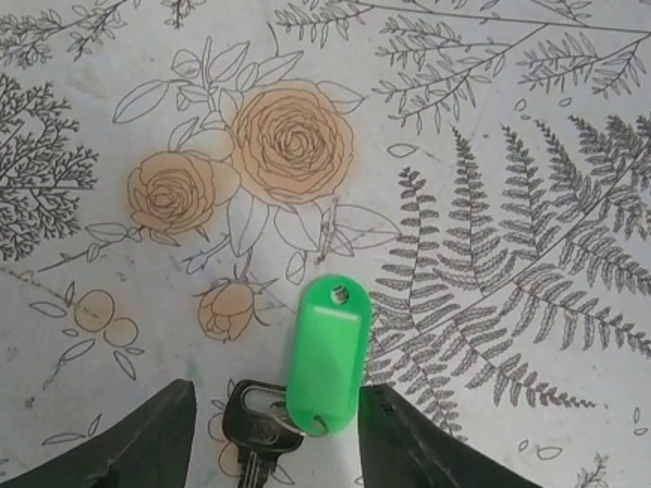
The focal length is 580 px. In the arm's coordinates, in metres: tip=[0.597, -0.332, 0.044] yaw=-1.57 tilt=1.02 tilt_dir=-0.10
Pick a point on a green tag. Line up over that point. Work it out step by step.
Green tag: pixel (325, 379)
Where the gripper would land: (261, 397)
Error right in the picture ~ 0.019 m
Error up in the picture ~ 0.005 m
Picture right, in the arm's axes = (cos(yaw), sin(yaw)) = (cos(-1.57), sin(-1.57)) = (0.001, -1.000)
Picture up, in the arm's axes = (-sin(yaw), cos(yaw)) = (1.000, 0.001)
Move = error right * picture right + error up * picture up = 0.019 * (0.001, -1.000) + 0.005 * (1.000, 0.001) = (0.005, -0.019) m
Target = tip + move = (0.597, -0.332) + (0.005, -0.019) = (0.602, -0.351) m
Distance to move = sqrt(0.005**2 + (-0.019)**2) = 0.01965 m
Lined up already (within 0.02 m)? 0.01965 < 0.02, so yes
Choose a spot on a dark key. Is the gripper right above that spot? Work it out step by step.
Dark key: pixel (262, 431)
Where the gripper would land: (261, 397)
Error right in the picture ~ 0.000 m
Error up in the picture ~ -0.010 m
Picture right, in the arm's axes = (cos(yaw), sin(yaw)) = (cos(-1.57), sin(-1.57)) = (0.001, -1.000)
Picture up, in the arm's axes = (-sin(yaw), cos(yaw)) = (1.000, 0.001)
Move = error right * picture right + error up * picture up = 0.000 * (0.001, -1.000) + (-0.010) * (1.000, 0.001) = (-0.010, 0.000) m
Target = tip + move = (0.597, -0.332) + (-0.010, 0.000) = (0.587, -0.332) m
Distance to move = sqrt((-0.010)**2 + 0.000**2) = 0.010 m
Lined up (within 0.02 m)? 0.010 < 0.02, so yes
